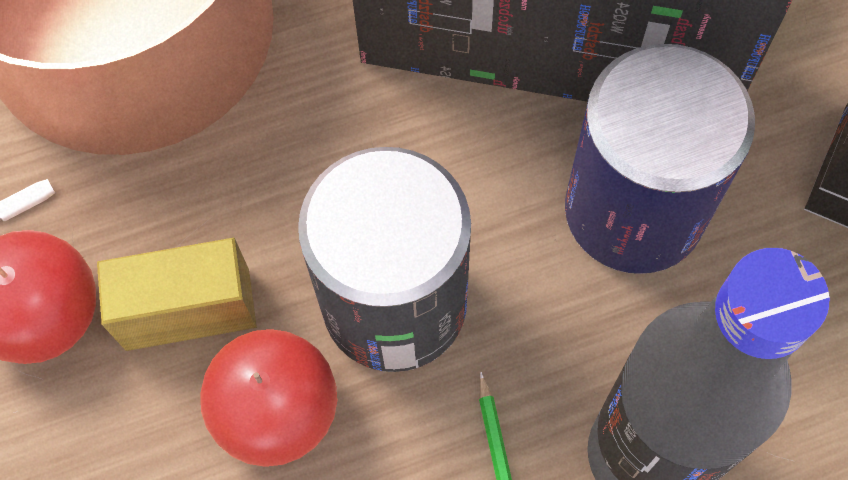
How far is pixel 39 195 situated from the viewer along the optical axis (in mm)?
603

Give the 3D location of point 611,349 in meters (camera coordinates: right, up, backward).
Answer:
(0.095, -0.055, -0.571)

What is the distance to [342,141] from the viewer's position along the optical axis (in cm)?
61.8

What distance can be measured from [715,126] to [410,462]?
215 mm

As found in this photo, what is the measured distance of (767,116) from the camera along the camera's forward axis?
0.62 m

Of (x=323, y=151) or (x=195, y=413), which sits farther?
(x=323, y=151)

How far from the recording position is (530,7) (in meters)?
0.55

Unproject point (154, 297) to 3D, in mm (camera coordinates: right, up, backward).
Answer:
(-128, -27, -537)

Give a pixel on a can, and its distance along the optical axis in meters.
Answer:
[388, 256], 0.474 meters

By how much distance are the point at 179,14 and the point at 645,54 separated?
280 mm

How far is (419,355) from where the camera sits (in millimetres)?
546

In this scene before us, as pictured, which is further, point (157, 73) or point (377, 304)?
point (157, 73)

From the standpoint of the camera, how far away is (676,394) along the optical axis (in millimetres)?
398

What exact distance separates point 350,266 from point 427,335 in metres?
0.07

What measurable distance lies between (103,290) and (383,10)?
0.20 metres

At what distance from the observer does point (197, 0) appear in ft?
2.13

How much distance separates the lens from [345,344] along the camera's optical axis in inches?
21.53

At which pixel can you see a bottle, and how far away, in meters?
[710,375], 0.378 meters

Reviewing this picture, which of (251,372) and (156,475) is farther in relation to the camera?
(156,475)
